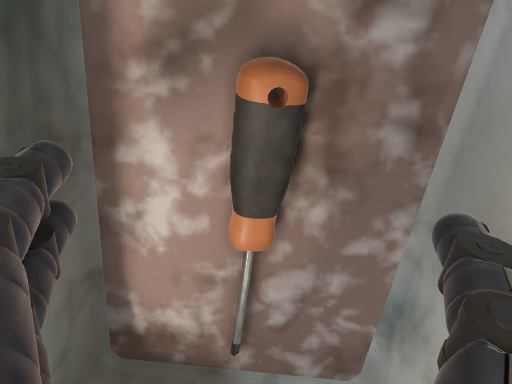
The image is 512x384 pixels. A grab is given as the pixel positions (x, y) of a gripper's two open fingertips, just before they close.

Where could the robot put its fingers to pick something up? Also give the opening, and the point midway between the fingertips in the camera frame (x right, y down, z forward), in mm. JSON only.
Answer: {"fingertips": [[210, 150], [311, 166]], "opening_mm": 54, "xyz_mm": [3, -18, 184]}

